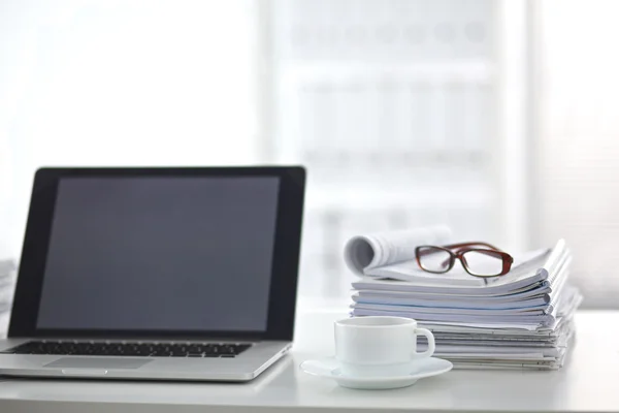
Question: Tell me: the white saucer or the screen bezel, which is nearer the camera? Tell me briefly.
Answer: The white saucer, I think.

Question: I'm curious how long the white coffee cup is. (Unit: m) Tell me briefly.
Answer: 0.10 m.

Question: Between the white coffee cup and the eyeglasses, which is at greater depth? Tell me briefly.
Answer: Probably the eyeglasses.

